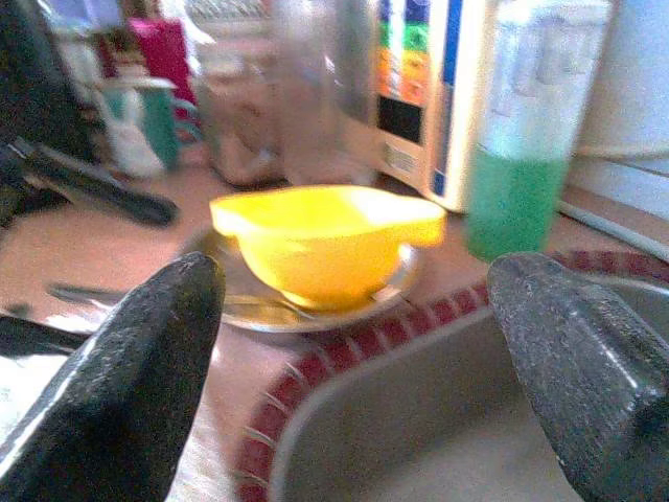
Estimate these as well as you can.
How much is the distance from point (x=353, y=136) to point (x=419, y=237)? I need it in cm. Approx. 18 cm
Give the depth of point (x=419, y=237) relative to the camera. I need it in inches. Approx. 10 in
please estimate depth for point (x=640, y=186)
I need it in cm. Approx. 38 cm
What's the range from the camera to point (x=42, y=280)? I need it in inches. Approx. 12 in
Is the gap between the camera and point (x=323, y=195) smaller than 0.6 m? Yes
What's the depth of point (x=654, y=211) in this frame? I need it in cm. Approx. 37 cm
